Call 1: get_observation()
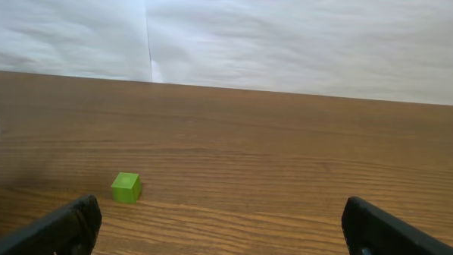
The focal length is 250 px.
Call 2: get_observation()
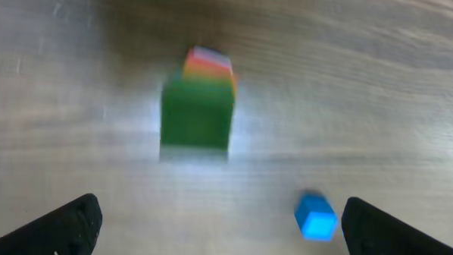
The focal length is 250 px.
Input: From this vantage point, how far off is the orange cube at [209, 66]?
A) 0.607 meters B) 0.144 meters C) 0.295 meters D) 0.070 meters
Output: B
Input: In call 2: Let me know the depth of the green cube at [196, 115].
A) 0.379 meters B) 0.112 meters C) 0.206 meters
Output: B
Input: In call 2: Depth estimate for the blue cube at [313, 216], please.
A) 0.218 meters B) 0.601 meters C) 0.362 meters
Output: A
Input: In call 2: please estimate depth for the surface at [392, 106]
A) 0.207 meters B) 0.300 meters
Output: A
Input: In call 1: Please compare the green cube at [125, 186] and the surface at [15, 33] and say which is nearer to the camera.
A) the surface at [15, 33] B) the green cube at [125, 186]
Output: B
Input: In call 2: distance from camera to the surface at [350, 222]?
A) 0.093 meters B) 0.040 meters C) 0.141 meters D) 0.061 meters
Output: A
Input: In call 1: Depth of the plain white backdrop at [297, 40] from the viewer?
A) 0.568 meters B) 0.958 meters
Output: A
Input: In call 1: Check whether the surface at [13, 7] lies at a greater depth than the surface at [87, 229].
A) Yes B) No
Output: A
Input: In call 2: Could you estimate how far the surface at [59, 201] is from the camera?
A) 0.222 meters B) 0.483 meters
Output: A
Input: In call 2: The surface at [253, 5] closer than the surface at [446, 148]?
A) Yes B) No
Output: A
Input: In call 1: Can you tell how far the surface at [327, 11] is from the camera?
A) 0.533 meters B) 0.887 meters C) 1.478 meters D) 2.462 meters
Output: A
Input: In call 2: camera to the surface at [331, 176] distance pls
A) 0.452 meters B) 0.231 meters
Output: B
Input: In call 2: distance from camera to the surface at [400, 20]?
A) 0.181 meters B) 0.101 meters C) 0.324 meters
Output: A
